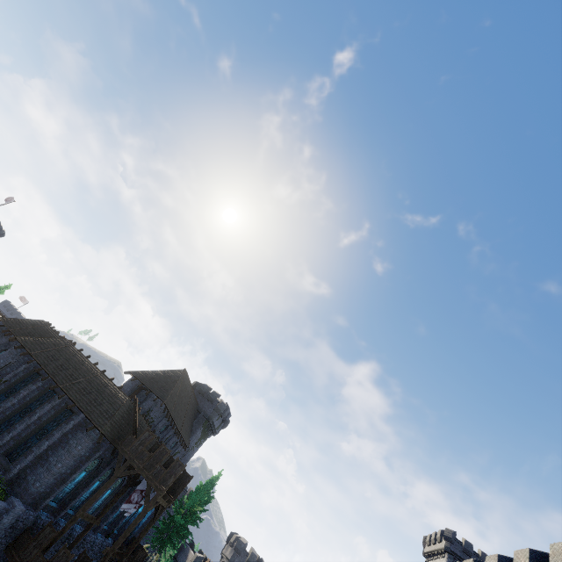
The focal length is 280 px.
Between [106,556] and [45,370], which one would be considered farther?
[45,370]

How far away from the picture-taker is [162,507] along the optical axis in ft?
77.4

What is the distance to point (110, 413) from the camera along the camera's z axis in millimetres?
24828

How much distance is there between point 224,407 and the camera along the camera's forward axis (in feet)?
160

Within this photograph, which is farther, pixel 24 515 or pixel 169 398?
pixel 169 398

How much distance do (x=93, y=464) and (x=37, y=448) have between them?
4.70 m

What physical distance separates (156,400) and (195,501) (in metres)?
17.2

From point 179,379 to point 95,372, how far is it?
12.1 metres

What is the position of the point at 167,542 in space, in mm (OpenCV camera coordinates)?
(-14898, 34224, 36812)

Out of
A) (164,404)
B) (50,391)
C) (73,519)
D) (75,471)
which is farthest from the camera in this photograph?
(164,404)

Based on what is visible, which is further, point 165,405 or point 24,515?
point 165,405

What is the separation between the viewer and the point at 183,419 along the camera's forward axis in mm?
41094

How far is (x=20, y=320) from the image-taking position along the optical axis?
36.0 meters

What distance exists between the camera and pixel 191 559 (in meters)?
49.3

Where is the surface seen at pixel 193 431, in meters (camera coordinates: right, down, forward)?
(-14.24, 24.54, 45.78)

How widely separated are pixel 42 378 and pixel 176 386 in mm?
15324

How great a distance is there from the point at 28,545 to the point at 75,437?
6.60 meters

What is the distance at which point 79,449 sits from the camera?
886 inches

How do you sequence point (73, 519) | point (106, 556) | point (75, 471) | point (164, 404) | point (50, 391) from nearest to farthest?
point (106, 556) < point (73, 519) < point (75, 471) < point (50, 391) < point (164, 404)

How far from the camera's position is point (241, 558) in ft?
164

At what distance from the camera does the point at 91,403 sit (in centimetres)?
2511

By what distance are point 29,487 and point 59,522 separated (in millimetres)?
6087

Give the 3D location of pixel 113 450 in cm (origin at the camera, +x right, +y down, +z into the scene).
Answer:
(-1511, 1534, 2538)
